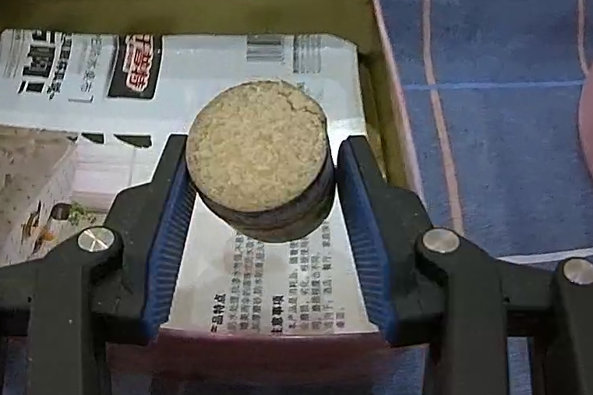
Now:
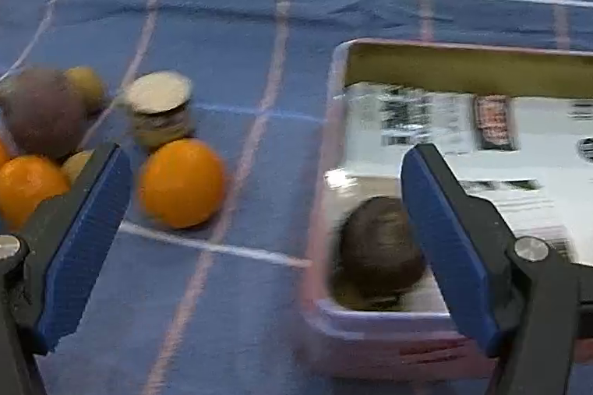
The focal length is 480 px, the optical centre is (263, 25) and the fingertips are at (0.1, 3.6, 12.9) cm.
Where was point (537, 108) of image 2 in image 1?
[199, 48]
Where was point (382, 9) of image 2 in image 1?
out of view
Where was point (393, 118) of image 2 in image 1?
[34, 64]
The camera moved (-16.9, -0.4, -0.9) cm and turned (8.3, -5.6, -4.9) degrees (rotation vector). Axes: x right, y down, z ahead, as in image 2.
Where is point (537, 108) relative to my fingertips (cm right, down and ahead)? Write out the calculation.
In image 1: (199, 48)
Lens distortion: too large to triangulate
Depth ≈ 24.0 cm
Right of the camera ≈ 15.7 cm
Down from the camera ≈ 4.7 cm
Offset = (right, down, depth) − fingertips = (15.7, 4.7, 24.0) − (0.1, 3.6, 12.9) = (15.6, 1.1, 11.1) cm
Would the fingertips close on that exact spot? no
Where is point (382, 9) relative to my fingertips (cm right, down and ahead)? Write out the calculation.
In image 1: out of view, so can't triangulate
Depth ≈ 29.1 cm
Right of the camera ≈ 7.4 cm
Down from the camera ≈ -1.0 cm
Offset = (right, down, depth) − fingertips = (7.4, -1.0, 29.1) − (0.1, 3.6, 12.9) = (7.3, -4.6, 16.2) cm
Would the fingertips close on that exact spot? no
